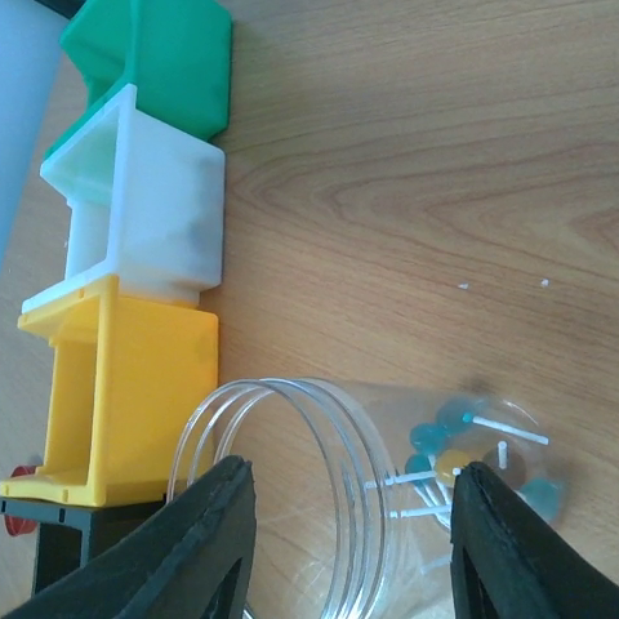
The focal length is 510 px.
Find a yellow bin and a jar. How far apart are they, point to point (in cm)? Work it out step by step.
Yellow bin: at (136, 360), depth: about 27.5 cm
Jar: at (356, 463), depth: about 22.7 cm
Difference in the image plane: about 12.7 cm
Depth difference = 27.5 - 22.7 = 4.8 cm
Distance = sqrt(difference in the image plane^2 + depth difference^2) = sqrt(12.7^2 + 4.8^2) = 13.6 cm
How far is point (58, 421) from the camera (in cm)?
37.8
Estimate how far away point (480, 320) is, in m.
0.213
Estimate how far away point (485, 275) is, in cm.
21.5
